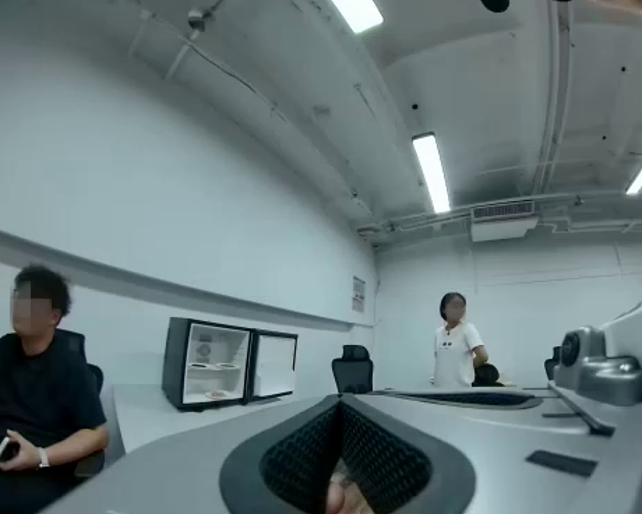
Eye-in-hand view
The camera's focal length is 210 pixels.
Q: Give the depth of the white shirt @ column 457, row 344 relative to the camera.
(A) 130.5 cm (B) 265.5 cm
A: A
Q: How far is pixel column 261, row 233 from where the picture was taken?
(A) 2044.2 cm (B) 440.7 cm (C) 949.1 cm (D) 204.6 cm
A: D
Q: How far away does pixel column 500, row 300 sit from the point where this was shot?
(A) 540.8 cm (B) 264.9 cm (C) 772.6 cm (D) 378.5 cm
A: B
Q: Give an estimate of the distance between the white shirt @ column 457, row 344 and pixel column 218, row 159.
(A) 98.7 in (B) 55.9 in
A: A
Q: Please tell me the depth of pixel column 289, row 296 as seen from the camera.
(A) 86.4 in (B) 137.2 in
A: A
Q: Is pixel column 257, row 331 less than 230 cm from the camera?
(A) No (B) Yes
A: B
